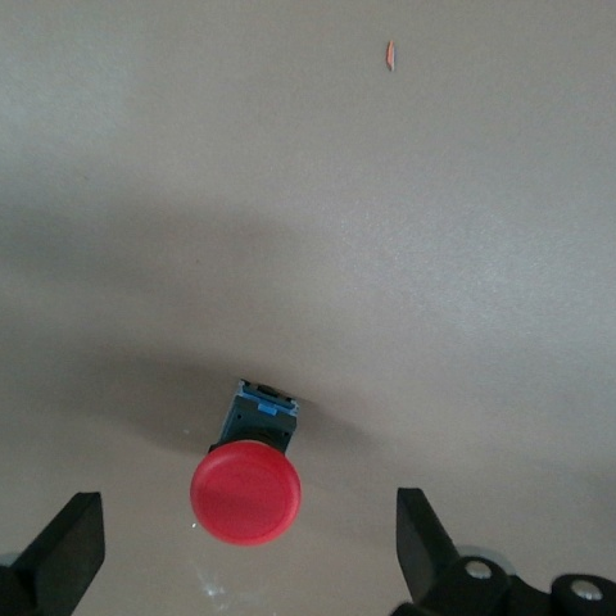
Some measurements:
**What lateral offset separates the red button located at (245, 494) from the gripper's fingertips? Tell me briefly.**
Looks like 3 millimetres left.

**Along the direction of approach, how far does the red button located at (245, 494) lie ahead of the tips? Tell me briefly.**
About 5 millimetres.

